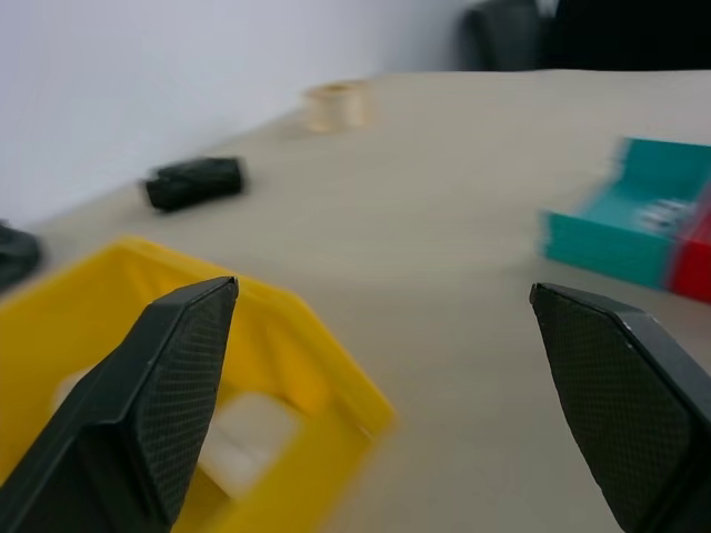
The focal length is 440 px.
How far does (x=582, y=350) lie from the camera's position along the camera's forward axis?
80 mm

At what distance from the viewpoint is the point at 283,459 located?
151mm

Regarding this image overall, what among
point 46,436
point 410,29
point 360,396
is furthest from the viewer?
point 410,29

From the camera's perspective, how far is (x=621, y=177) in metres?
0.384

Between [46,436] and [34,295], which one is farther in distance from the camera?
[34,295]

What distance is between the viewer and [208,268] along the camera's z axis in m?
0.216

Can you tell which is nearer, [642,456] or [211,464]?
[642,456]

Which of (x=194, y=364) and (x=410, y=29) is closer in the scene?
(x=194, y=364)

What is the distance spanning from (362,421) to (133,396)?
4.87 inches

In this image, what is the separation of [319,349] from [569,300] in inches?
4.07

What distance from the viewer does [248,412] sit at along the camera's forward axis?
0.696 ft

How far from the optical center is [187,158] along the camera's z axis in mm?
636

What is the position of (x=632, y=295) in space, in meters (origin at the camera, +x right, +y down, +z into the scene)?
(0.175, 0.017, 0.272)

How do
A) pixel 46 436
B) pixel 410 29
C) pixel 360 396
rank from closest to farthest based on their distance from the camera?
1. pixel 46 436
2. pixel 360 396
3. pixel 410 29

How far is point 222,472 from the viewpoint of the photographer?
0.606 ft

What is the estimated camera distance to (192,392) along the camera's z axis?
0.239 feet

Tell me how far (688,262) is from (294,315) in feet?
0.742

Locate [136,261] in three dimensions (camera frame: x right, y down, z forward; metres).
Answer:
(-0.123, -0.004, 0.247)

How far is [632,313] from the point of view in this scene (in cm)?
7.4

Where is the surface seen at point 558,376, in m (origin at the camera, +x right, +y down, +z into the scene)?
(0.043, 0.023, 0.090)

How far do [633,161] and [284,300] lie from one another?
1.140ft

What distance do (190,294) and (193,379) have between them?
0.054 feet

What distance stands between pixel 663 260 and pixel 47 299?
1.136 ft
